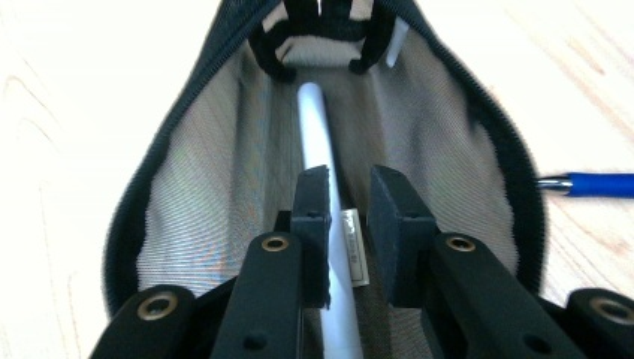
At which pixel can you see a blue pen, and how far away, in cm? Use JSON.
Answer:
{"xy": [594, 183], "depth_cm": 14.8}

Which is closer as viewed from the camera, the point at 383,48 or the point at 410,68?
the point at 383,48

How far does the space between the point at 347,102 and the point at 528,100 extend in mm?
96

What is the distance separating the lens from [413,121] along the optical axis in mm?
168

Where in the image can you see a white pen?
(317, 118)

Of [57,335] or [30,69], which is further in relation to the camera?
[30,69]

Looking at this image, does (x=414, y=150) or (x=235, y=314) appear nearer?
(x=235, y=314)

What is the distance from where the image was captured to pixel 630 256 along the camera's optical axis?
0.147m

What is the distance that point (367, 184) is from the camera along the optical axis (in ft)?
0.518

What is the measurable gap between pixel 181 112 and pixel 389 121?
109 mm

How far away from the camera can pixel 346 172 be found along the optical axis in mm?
160

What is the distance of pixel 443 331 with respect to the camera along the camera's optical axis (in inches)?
2.50

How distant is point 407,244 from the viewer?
0.232 feet

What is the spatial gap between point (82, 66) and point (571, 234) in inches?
10.46

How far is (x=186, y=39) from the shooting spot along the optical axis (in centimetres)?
18.4

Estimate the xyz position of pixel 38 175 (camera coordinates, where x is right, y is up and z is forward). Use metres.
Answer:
(-0.138, 0.002, 0.160)

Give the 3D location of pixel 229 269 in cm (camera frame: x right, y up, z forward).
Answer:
(-3.8, -4.0, 14.2)

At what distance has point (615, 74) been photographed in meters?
0.176

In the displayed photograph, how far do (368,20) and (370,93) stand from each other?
0.128 ft
